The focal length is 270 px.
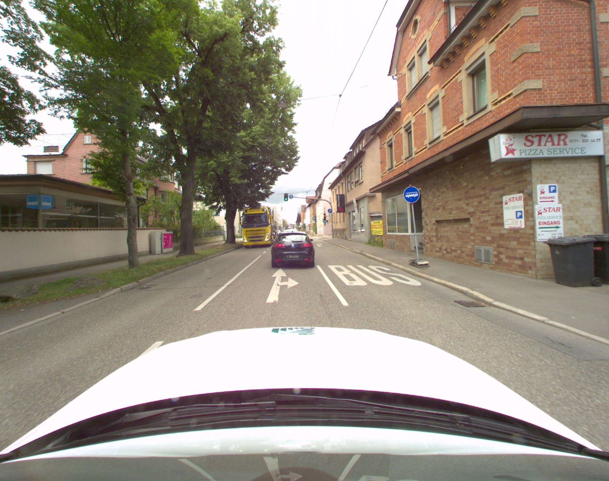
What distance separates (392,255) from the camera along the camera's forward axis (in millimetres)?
13372

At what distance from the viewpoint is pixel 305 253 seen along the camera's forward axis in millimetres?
10115

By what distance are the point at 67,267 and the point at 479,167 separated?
16.5 m

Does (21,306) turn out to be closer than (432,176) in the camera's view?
Yes

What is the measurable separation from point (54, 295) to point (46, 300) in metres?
0.22

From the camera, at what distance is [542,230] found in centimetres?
707

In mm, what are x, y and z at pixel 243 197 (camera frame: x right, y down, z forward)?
(-6289, -4383, 26951)

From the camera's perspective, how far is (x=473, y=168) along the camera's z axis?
29.6ft

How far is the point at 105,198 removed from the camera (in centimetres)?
1669

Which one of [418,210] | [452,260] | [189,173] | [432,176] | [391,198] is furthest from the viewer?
[391,198]

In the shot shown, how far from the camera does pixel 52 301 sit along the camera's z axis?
6.21m

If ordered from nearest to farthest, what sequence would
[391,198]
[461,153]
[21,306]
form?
[21,306] < [461,153] < [391,198]

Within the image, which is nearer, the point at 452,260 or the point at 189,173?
the point at 452,260

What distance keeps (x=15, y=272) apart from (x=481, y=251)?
1601 centimetres

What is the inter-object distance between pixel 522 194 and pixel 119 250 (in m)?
18.1

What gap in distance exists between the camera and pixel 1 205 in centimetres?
1685

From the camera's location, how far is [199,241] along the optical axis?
28.4 meters

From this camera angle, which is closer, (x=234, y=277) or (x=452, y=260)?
(x=234, y=277)

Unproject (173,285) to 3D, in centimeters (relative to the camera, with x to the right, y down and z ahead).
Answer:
(-398, 134, 796)

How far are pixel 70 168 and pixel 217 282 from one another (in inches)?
1143

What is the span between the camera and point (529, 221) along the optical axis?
713cm

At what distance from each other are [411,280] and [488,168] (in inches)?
162

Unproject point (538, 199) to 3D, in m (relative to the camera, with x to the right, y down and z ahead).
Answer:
(5.86, -1.05, 7.05)
